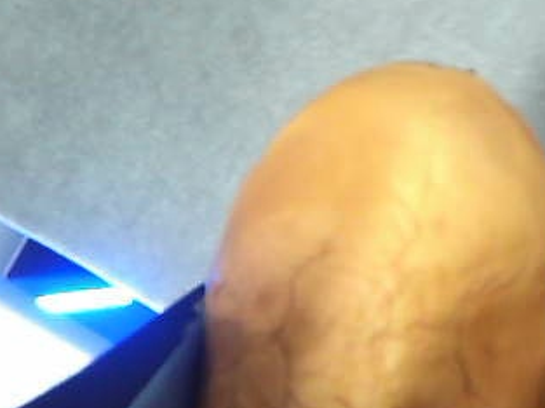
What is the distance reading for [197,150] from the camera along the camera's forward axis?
11.64 inches

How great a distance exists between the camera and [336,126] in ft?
0.37

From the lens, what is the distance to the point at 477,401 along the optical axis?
102 mm

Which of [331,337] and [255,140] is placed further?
[255,140]

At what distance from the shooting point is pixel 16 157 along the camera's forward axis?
1.012 ft

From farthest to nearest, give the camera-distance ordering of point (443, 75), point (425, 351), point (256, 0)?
point (256, 0), point (443, 75), point (425, 351)

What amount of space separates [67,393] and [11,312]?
0.755 ft

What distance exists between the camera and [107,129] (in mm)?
302

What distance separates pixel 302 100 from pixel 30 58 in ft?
0.34

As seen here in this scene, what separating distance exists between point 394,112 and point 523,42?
181mm

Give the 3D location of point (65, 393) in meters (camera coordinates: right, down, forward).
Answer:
(-0.024, 0.022, 0.098)

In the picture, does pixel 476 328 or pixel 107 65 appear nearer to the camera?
pixel 476 328

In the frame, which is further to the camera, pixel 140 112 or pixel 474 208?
pixel 140 112

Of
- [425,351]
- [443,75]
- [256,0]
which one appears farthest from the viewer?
[256,0]

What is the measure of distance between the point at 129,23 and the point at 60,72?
3.2cm

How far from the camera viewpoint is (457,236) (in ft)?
0.33

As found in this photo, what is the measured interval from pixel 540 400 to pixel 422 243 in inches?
1.21

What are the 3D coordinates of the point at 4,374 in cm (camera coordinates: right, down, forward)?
(-9.8, 6.3, 31.7)

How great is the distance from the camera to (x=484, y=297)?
102 millimetres

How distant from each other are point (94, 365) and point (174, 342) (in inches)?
0.59

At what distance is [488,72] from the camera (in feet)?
0.90

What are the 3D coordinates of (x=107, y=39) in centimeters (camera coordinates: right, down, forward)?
(-6.1, -6.1, 30.0)

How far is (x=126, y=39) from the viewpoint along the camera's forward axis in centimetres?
29.9
